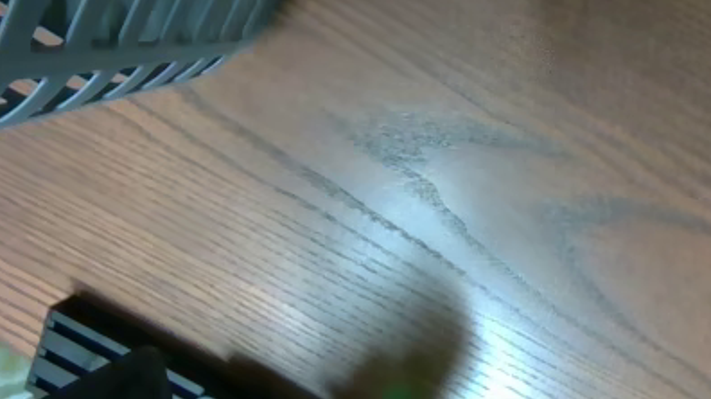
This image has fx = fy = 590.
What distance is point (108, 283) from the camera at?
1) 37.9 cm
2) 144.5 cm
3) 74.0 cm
1
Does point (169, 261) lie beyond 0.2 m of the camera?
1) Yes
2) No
1
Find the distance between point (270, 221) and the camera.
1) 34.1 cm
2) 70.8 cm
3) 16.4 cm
1
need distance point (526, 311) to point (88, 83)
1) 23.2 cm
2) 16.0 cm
1
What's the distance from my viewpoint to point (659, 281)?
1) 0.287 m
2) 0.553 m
1
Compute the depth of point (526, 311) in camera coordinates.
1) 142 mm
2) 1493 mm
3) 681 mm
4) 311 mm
4
